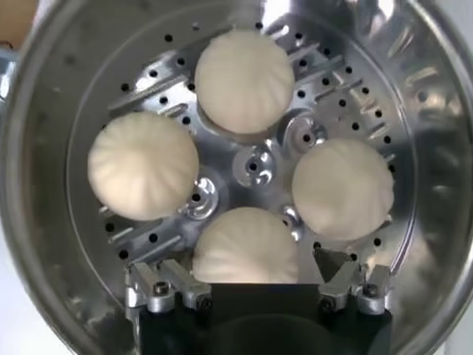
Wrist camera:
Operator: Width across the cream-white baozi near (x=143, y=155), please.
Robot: ~7.4 centimetres
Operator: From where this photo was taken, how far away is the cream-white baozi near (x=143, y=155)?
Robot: ~20.3 centimetres
